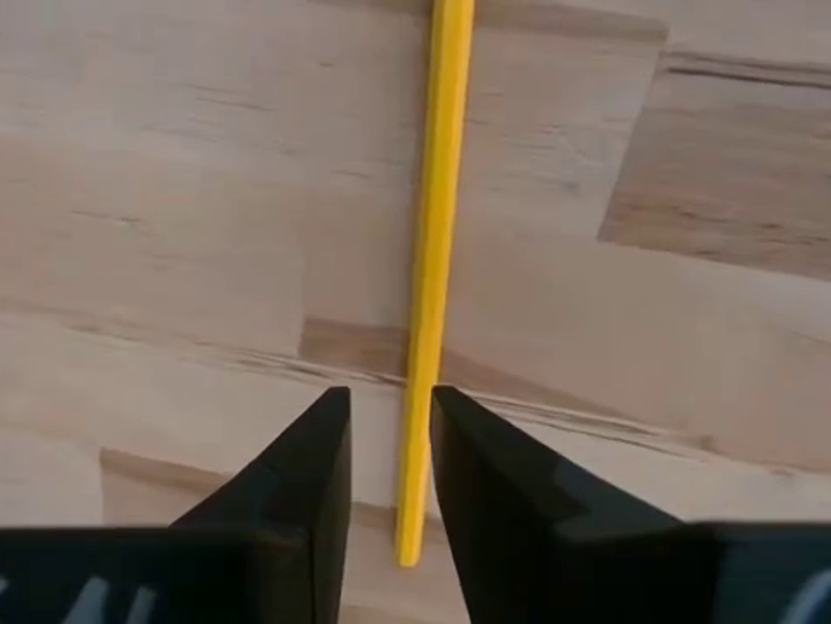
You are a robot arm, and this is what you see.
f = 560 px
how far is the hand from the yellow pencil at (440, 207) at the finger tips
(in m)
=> About 0.045 metres straight-line.
